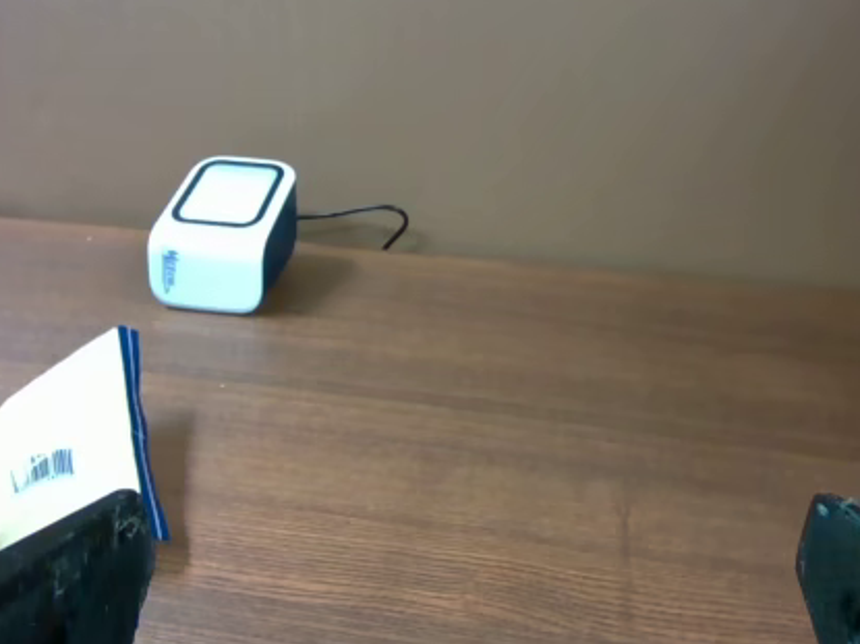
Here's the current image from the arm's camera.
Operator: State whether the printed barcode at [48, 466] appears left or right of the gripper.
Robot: Should be left.
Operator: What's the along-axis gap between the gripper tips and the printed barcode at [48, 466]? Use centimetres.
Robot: Still 17.6 centimetres.
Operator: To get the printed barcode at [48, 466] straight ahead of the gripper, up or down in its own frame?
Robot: Move the gripper down.
